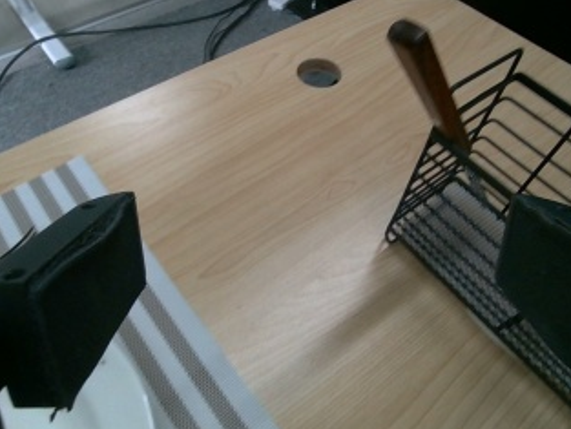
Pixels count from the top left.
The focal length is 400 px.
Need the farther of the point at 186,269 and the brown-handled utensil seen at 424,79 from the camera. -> point at 186,269
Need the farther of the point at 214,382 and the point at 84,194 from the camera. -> point at 84,194
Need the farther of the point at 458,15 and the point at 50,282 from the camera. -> point at 458,15
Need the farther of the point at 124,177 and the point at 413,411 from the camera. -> point at 124,177
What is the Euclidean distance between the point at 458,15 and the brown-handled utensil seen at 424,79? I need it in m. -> 0.429
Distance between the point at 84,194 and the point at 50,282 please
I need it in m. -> 0.308
